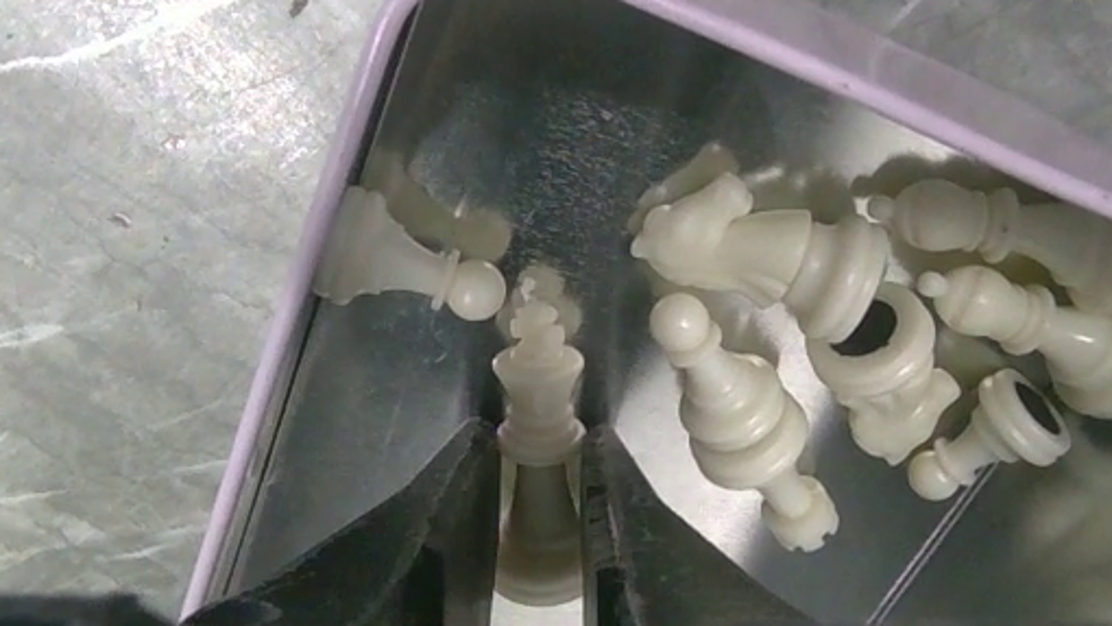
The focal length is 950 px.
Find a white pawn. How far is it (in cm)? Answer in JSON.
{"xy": [744, 417], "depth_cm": 13.4}
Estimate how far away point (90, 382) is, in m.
0.146
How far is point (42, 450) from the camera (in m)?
0.151
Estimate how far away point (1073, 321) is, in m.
0.131
